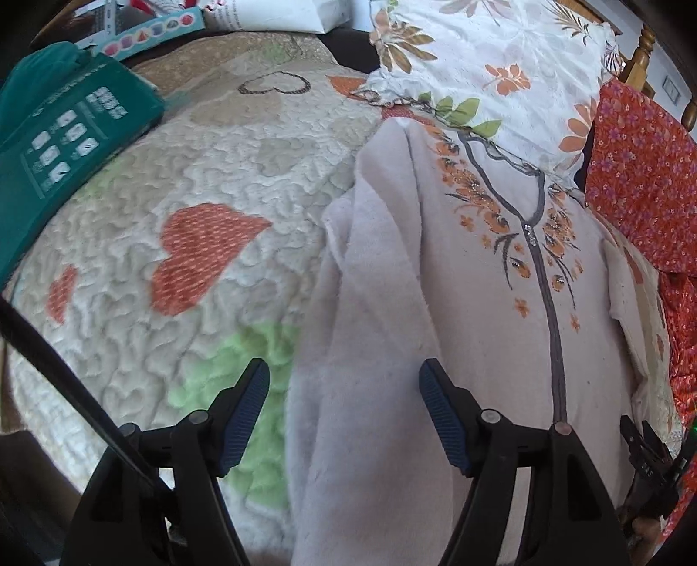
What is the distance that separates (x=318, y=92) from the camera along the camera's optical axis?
0.306 meters

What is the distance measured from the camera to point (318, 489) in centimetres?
9.3

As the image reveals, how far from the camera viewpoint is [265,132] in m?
0.238

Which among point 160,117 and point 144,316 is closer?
point 144,316

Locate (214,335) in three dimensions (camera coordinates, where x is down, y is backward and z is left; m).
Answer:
(0.024, -0.135, 0.072)

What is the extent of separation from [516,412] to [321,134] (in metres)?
0.311

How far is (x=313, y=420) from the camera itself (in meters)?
0.113

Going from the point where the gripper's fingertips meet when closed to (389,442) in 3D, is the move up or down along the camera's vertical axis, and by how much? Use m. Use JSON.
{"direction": "down", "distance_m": 0.035}

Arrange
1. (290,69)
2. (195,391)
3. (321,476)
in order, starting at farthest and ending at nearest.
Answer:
(290,69)
(195,391)
(321,476)

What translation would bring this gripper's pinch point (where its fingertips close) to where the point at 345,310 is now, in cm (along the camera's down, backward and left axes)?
(-2.5, -1.3, 0.0)

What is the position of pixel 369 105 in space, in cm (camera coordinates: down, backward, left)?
(-26.4, -31.1, -3.4)

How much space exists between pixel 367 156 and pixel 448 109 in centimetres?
22.1

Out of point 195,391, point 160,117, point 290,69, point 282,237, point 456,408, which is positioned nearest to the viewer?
point 456,408

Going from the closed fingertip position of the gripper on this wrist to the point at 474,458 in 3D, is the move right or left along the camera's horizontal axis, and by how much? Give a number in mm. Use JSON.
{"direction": "right", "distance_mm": 36}

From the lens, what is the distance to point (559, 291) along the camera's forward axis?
0.212 meters

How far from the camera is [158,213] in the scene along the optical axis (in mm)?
166

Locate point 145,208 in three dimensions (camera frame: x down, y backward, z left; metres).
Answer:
(-0.067, -0.164, 0.161)

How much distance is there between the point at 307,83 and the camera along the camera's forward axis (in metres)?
0.319

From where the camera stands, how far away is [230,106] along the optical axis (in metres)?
0.252

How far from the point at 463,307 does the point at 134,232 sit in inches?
9.87

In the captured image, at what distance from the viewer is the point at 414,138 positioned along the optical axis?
274 millimetres

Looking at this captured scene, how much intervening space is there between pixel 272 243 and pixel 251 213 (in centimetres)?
3.5

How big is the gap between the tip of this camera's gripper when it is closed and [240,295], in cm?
7.1

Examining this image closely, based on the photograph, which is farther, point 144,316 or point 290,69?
point 290,69

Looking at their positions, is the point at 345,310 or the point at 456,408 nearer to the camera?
the point at 456,408

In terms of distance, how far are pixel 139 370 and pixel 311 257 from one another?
13.3 centimetres

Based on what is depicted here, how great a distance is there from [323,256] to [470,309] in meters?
0.110
